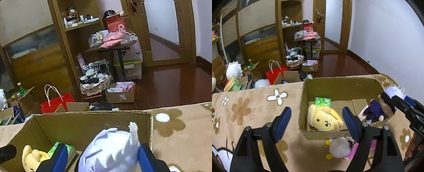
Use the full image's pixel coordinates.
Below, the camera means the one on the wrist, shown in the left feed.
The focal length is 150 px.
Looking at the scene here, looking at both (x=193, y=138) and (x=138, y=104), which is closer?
(x=193, y=138)

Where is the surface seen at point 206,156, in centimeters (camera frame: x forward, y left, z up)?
(21.1, -19.3, -12.5)

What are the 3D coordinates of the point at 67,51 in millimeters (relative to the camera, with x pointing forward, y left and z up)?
(1234, 325, 305)

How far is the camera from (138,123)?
0.228 meters

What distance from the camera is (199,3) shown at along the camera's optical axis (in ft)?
4.506

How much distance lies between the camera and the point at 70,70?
4.327ft

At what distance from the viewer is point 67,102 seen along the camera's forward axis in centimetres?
91.8

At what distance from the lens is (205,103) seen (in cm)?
35.5

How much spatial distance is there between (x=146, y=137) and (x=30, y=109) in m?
1.173

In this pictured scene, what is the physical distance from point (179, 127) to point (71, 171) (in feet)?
0.835

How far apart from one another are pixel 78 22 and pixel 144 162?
137.0 centimetres

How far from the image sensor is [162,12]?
1.615m

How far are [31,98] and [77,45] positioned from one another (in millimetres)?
660

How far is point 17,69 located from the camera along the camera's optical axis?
1406 millimetres

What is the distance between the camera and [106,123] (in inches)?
9.73

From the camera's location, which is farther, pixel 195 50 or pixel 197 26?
pixel 195 50

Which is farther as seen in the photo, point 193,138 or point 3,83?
point 3,83
